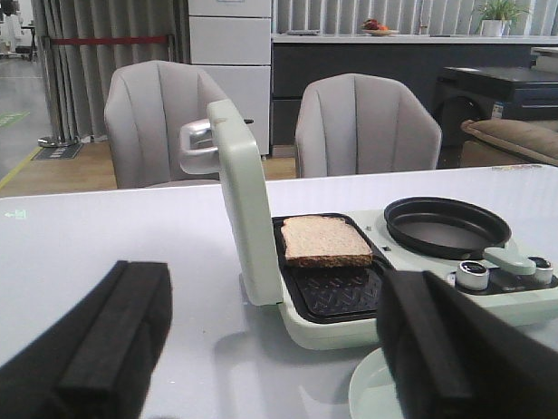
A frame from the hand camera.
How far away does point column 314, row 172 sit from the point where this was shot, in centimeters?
140.2
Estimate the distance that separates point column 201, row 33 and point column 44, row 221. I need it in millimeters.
2604
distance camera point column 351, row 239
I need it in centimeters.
56.8
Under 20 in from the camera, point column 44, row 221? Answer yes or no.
no
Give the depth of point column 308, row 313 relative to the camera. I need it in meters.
0.455
